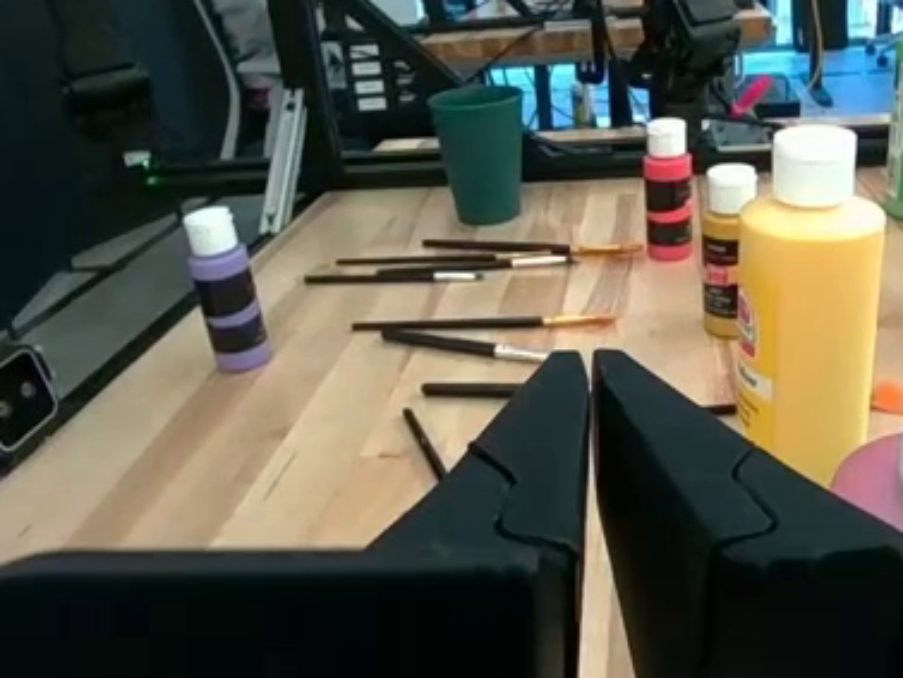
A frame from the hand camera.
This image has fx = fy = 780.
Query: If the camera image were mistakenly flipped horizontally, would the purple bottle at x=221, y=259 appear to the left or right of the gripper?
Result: right
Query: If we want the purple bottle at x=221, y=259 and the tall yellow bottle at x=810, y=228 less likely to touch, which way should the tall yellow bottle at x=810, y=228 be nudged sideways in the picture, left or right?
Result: right
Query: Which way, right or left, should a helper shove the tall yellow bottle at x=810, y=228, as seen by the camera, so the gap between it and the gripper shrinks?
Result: left
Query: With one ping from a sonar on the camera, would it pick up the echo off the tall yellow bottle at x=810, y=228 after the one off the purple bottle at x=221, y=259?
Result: no
